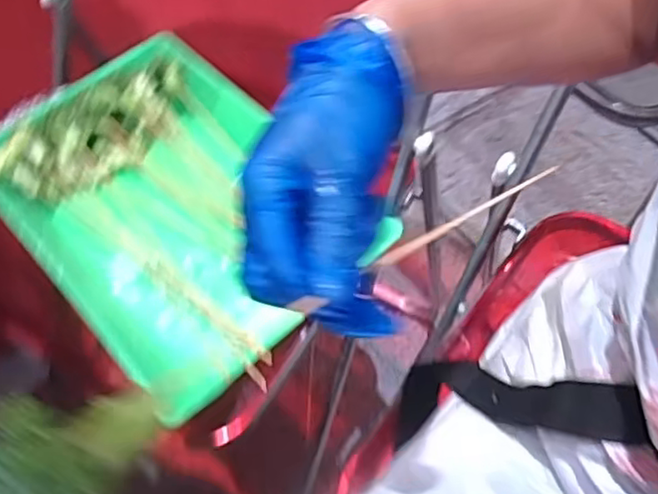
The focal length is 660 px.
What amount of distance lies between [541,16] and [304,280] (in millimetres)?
176

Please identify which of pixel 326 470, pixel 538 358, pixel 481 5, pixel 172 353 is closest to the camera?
pixel 481 5

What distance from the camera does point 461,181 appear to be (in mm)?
1190

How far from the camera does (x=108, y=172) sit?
697 millimetres

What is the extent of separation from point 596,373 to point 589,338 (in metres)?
0.02

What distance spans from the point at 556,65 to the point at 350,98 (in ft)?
0.44

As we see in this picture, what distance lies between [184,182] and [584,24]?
46.2 cm

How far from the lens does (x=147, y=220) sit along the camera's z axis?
660mm

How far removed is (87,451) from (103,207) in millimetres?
512

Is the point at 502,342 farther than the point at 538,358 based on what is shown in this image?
Yes

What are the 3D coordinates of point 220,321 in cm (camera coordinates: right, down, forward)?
(-10.1, 6.9, 60.4)

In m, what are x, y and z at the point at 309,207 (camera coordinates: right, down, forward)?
(-0.008, -0.016, 0.262)

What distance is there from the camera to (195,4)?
0.92 meters

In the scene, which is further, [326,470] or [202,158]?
[326,470]

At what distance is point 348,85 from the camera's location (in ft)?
0.86

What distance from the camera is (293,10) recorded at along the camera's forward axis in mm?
988

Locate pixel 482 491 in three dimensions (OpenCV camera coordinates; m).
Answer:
(0.094, 0.150, 0.401)

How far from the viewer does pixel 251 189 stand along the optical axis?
26.4 centimetres

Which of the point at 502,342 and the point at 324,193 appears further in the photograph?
the point at 502,342

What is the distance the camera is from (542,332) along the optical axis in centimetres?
45.1

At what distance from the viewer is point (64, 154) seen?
671 millimetres

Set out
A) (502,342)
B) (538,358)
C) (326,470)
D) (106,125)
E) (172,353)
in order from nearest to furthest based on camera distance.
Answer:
(538,358), (502,342), (172,353), (106,125), (326,470)

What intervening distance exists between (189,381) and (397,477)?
21.0 centimetres
